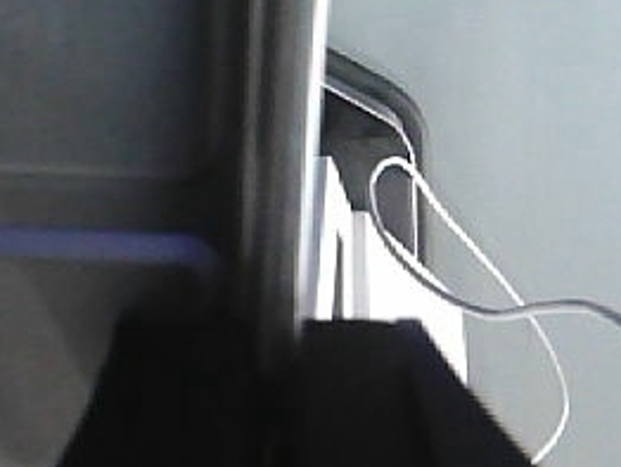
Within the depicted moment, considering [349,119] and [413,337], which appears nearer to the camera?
[413,337]

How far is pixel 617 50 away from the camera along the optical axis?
1027 millimetres

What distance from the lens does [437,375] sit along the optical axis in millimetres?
111

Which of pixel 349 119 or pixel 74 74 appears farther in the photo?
pixel 349 119

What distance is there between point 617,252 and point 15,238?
1014mm

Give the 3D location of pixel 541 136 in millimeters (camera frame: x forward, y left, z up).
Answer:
(1062, -206, 87)

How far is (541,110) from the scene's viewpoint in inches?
41.51

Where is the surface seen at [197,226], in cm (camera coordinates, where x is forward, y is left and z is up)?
(12.0, 1.1, 0.1)

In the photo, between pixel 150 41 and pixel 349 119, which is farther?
pixel 349 119

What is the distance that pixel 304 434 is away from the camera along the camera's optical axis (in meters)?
0.104

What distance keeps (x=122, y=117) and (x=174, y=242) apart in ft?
0.046

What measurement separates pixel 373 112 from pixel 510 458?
3.091 feet

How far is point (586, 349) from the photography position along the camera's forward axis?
3.943 ft

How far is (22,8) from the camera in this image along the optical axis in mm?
115

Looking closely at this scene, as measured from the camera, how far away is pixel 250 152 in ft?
0.390

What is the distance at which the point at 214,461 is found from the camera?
0.097 meters

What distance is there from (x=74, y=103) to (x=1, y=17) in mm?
11

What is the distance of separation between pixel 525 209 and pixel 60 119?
0.987 metres

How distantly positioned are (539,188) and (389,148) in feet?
0.458

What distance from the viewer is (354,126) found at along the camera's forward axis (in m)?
1.034

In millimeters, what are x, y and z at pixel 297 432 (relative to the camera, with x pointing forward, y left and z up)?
(104, 1, -17)
